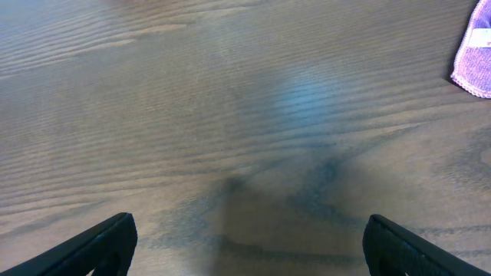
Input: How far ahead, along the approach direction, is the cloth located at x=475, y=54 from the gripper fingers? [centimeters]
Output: 13.9 cm.
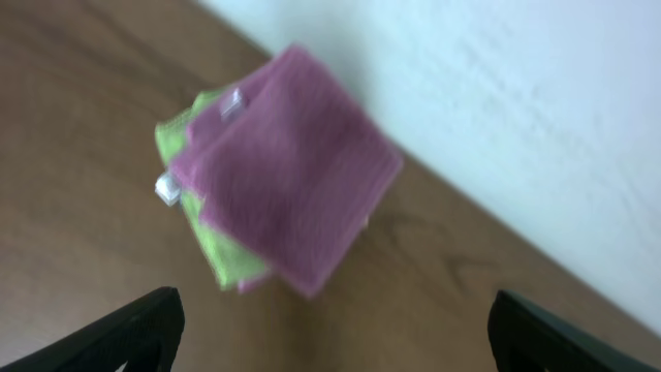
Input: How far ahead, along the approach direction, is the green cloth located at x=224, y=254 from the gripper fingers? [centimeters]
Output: 14.6 cm.
